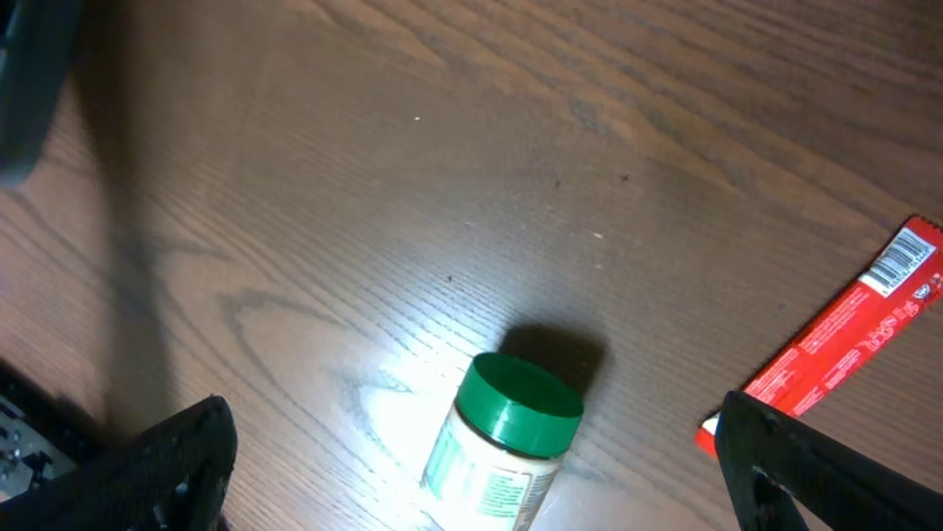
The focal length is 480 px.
Right now, the barcode at (905, 252) is 25.6 cm from the gripper tips.
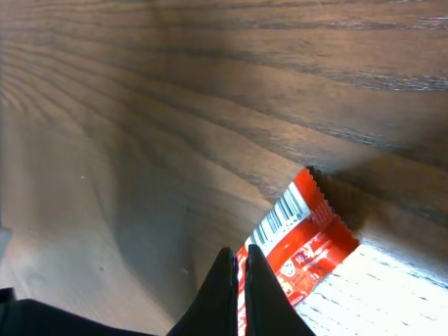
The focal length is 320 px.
Right now, the barcode at (289, 213) is 3.2 cm from the gripper tips.
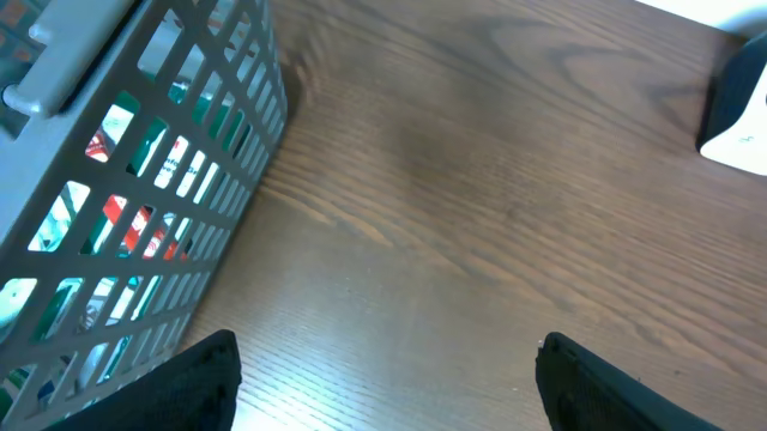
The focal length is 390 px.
Right now, the grey plastic lattice basket at (132, 171) is 14.1 cm from the gripper tips.
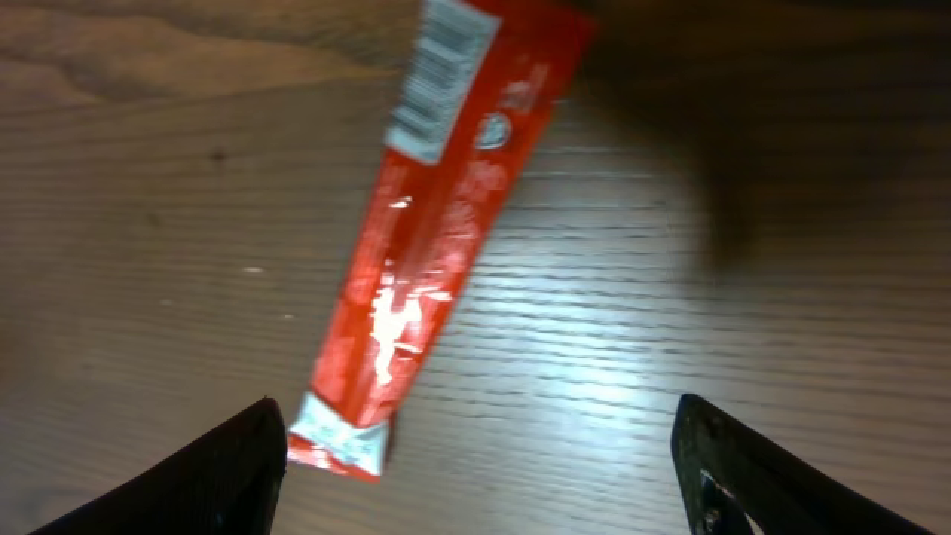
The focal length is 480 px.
Right now, the barcode at (453, 43) is 8.1 cm from the gripper tips.
